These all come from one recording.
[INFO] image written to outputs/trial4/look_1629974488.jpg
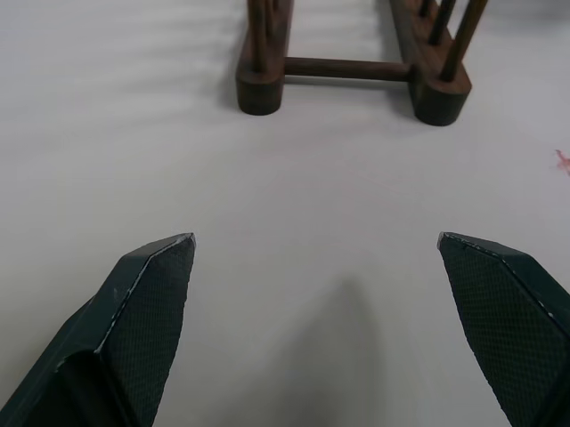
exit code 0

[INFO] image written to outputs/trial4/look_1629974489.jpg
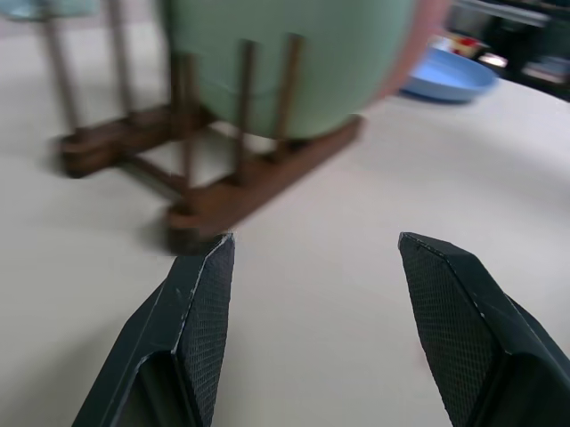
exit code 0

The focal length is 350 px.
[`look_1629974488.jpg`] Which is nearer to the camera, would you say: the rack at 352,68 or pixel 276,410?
Pixel 276,410.
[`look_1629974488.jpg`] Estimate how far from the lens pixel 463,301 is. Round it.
9 cm.
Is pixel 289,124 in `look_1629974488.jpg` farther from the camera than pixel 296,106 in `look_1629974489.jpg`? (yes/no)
No.
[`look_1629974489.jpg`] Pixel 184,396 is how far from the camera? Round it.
6 cm.
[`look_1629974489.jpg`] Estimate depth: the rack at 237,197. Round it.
19 cm.
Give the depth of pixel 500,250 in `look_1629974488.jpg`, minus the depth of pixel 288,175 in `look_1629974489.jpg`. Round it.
-15 cm.
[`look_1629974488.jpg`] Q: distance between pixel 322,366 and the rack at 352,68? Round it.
15 cm.
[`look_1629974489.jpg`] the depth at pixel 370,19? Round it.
17 cm.
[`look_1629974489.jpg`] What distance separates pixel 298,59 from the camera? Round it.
18 cm.
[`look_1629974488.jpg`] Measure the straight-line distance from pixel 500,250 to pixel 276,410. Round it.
8 cm.
